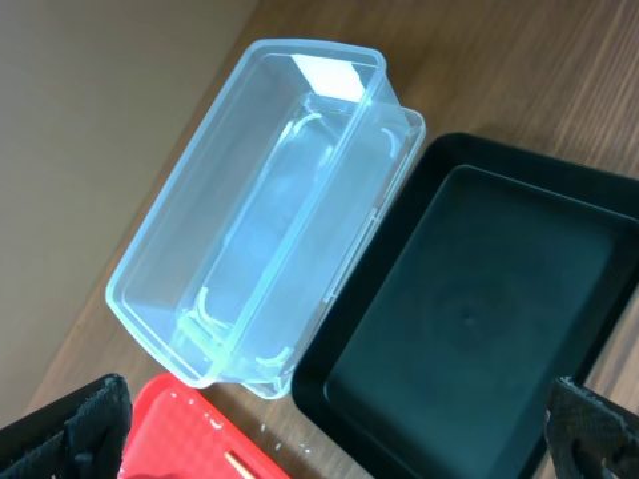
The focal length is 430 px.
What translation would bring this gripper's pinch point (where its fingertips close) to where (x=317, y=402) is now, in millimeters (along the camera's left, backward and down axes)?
(5, -284, 108)

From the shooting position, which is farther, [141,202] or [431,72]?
[141,202]

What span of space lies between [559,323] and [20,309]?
2.053ft

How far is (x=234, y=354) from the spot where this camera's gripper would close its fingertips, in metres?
0.263

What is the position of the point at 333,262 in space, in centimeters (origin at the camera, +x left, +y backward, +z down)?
(-1.4, -41.2, 2.2)

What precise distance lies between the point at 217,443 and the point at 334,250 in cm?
22.2

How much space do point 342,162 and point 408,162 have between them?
9.8cm

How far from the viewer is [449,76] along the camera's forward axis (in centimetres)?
43.9

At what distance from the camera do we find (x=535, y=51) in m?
0.397

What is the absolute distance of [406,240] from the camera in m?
0.395

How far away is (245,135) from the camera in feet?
1.618

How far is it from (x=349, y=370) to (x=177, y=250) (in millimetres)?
232

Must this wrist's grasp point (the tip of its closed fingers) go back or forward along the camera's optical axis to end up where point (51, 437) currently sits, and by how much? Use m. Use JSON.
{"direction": "back", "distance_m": 0.024}

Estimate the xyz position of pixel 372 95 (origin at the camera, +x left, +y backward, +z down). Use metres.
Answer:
(-0.043, -0.349, -0.117)

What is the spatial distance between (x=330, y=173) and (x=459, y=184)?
128 mm

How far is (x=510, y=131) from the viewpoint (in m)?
0.383

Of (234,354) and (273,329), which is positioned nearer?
(234,354)

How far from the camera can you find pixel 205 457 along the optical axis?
1.405 feet

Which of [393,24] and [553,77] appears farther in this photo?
[393,24]

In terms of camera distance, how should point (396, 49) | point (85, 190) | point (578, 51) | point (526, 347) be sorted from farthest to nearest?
point (85, 190) → point (396, 49) → point (578, 51) → point (526, 347)

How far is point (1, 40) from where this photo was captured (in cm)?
47.0

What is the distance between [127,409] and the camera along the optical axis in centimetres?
9.7

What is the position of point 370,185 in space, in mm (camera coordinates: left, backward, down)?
(-49, -411, -51)

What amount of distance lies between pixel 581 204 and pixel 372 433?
24.8cm

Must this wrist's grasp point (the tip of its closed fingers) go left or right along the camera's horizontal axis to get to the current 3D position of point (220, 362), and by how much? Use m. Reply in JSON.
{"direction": "left", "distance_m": 0.079}

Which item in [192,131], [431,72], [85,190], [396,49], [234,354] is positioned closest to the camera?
[234,354]

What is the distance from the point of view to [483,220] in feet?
1.199
